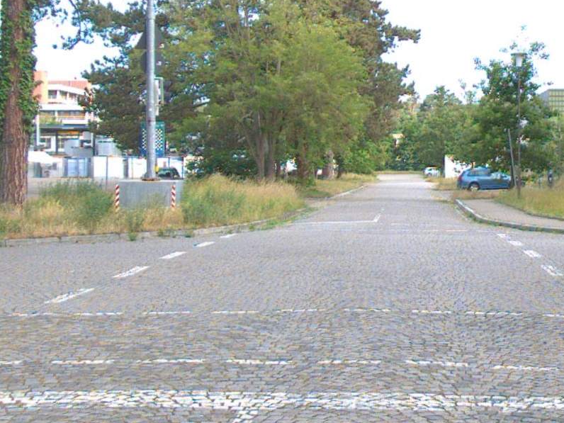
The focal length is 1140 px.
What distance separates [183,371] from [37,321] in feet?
12.1

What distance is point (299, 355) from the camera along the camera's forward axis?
9496 millimetres

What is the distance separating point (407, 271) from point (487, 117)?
3692 centimetres

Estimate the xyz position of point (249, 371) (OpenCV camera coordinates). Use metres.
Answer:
(-0.25, 1.17, 8.94)

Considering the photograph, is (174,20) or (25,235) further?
(174,20)

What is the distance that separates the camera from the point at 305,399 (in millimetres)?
7813

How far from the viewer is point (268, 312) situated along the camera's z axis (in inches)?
476

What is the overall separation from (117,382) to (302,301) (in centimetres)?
475

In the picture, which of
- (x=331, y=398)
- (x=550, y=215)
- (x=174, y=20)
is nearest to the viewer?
(x=331, y=398)

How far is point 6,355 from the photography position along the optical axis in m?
9.83

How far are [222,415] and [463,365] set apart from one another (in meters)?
2.40

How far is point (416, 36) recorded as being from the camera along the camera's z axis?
70509 millimetres

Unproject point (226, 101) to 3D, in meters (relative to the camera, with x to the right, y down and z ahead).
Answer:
(-3.02, -5.77, 63.94)

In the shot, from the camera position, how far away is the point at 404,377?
8.49 meters

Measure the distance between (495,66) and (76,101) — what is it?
80.9 feet

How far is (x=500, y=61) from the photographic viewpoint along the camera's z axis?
176 ft

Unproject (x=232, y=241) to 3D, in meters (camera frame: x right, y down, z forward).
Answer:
(-1.01, 0.58, 24.02)

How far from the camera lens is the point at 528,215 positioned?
111 feet

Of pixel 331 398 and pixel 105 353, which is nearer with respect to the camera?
pixel 331 398

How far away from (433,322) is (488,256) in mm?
7772

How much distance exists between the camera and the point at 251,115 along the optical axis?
68.8 metres

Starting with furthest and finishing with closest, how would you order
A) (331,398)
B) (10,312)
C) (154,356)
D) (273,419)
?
(10,312)
(154,356)
(331,398)
(273,419)

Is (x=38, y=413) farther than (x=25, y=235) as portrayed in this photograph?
No
